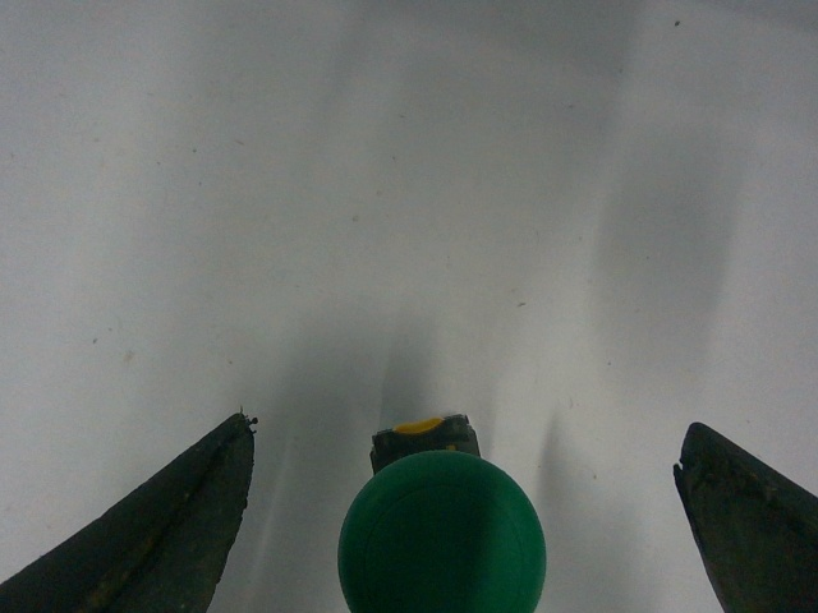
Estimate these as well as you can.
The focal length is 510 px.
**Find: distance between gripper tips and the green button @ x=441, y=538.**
around 2.1 centimeters

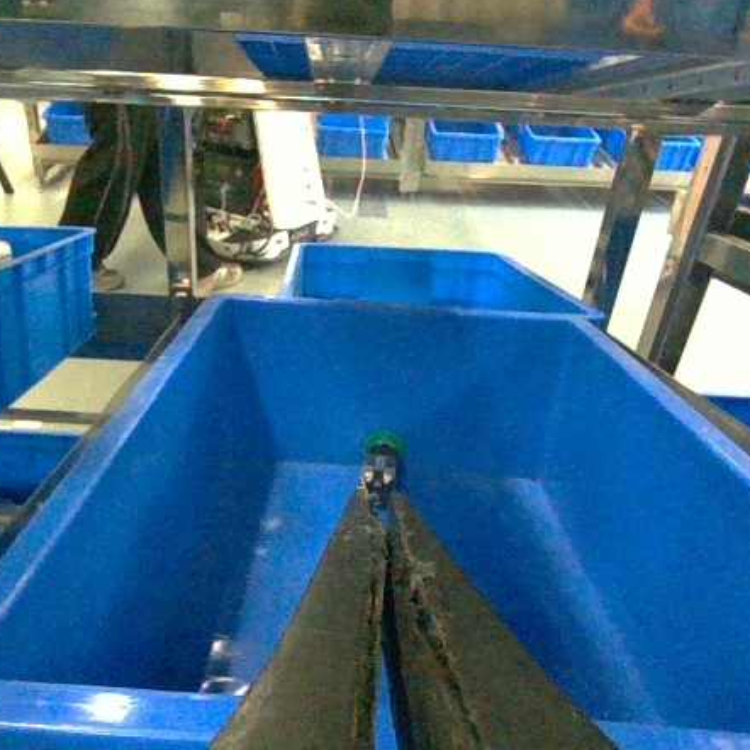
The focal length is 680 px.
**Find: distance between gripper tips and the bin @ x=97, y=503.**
around 24.6 centimeters

